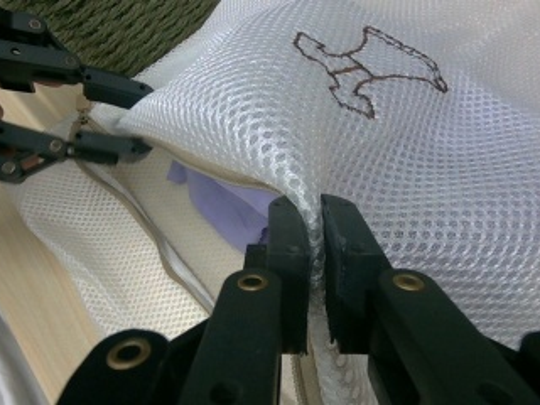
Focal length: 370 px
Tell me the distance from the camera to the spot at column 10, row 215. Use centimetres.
31.7 centimetres
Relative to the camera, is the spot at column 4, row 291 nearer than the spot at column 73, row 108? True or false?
True
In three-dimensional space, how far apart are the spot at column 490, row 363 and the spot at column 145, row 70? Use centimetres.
31.0 centimetres
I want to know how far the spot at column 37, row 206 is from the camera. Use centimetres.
30.3 centimetres
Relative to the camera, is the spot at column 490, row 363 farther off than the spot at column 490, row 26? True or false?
False
